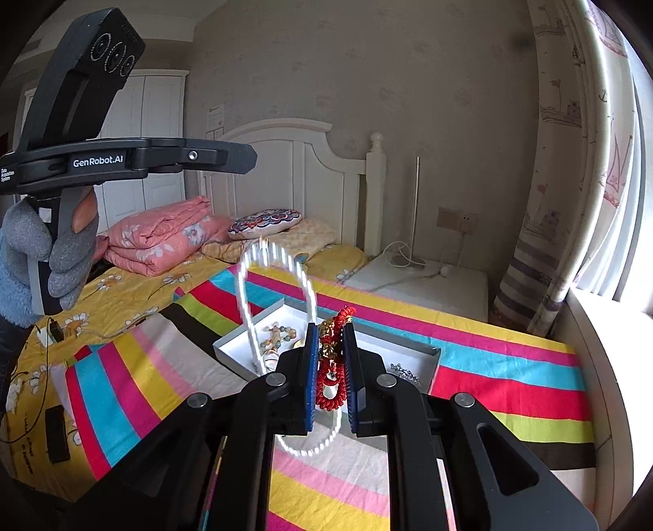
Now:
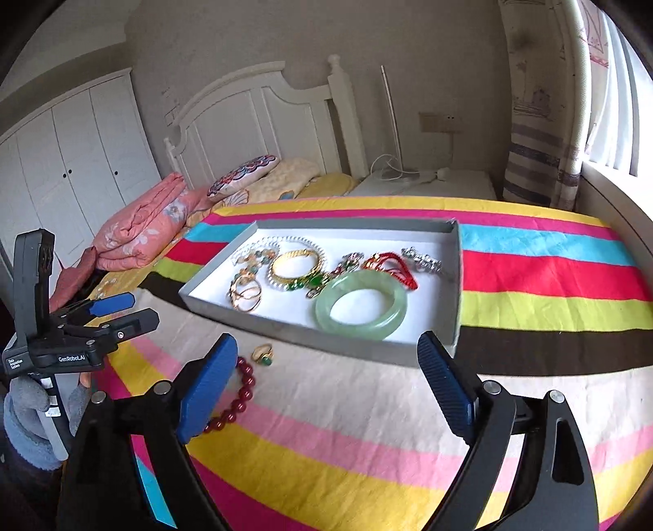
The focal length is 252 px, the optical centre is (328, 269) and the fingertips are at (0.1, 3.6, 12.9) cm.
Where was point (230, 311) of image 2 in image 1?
[253, 375]
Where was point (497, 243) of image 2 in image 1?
[468, 363]
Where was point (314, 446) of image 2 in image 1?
[313, 480]
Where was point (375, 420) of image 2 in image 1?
[355, 470]
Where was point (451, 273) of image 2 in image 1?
[424, 385]
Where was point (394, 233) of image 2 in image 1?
[391, 343]
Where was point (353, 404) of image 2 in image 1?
[342, 459]
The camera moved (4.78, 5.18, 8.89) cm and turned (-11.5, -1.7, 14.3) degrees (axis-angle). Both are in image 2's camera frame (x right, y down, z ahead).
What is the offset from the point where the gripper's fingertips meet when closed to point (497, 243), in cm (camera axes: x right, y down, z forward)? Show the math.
Same point in image 1: (468, 363)
Lens distortion: too large to triangulate
Depth by eye ≈ 25.1 cm
Right of the camera ≈ 20.2 cm
Down from the camera ≈ -3.0 cm
Offset = (right, down, depth) - fingertips = (20.2, -3.0, 25.1) - (0.1, 3.6, 12.9) = (20.1, -6.6, 12.2) cm
Is that point where the fingertips would close? no
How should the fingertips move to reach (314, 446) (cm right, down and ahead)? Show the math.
Same point in image 1: (313, 480)
Lens distortion: too large to triangulate
Depth by eye ≈ 13.4 cm
Right of the camera ≈ -0.9 cm
Down from the camera ≈ 11.5 cm
Offset = (right, down, depth) - fingertips = (-0.9, 11.5, 13.4) - (0.1, 3.6, 12.9) = (-1.0, 7.9, 0.5) cm
Is that point where the fingertips would close? no
